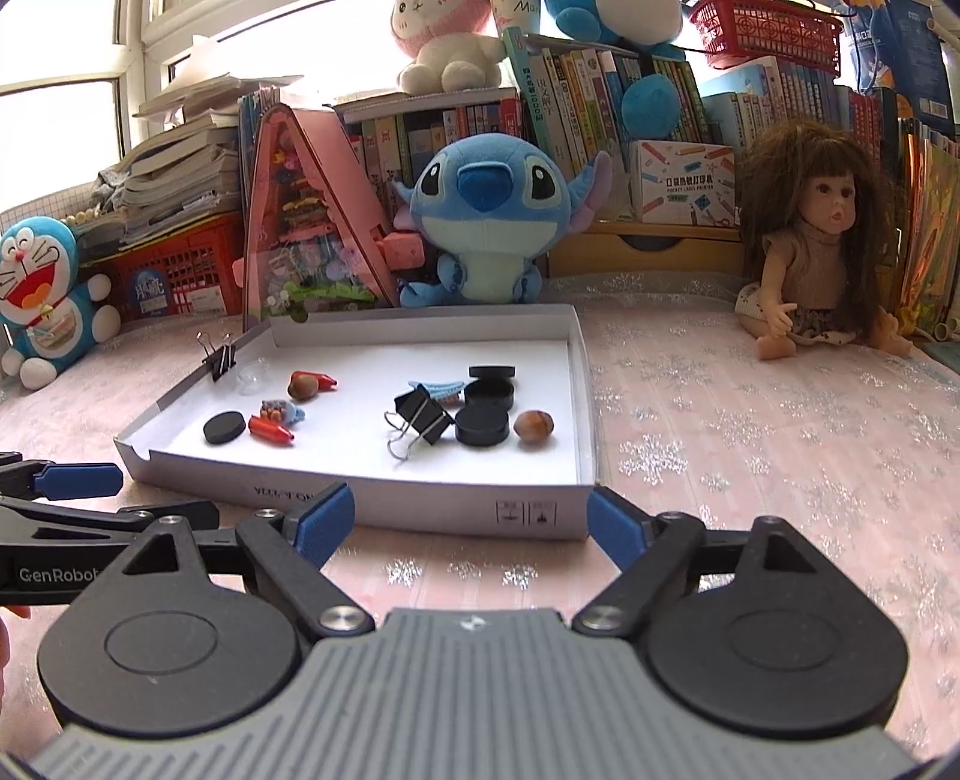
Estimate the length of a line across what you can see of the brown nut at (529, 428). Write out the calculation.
Real size: about 2.3 cm
Endpoints: (513, 428), (553, 428)
Size in pixels = 553 - 513 = 40 px
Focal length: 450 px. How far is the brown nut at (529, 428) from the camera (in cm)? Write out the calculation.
Depth = focal length * real size / size in pixels = 450 * 2.3 / 40 = 25.9 cm
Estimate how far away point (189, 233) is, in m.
0.473
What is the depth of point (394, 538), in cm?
20.4
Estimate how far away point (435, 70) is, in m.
0.457
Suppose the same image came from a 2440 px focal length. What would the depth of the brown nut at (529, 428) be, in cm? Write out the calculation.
Depth = focal length * real size / size in pixels = 2440 * 2.3 / 40 = 140.3 cm
